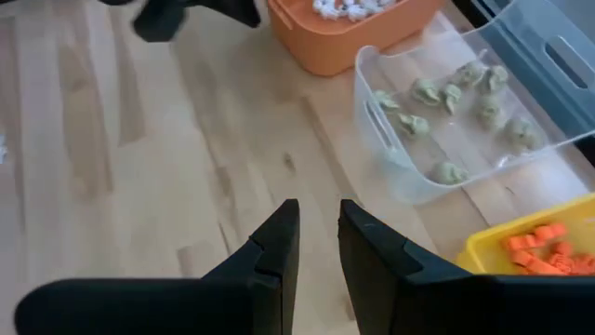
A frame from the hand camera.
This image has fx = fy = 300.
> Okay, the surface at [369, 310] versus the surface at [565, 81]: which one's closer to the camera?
the surface at [369, 310]
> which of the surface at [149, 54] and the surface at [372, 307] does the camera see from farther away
the surface at [149, 54]
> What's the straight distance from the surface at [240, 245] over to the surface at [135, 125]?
178 mm
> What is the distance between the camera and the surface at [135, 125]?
328 mm
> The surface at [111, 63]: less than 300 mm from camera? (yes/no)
no
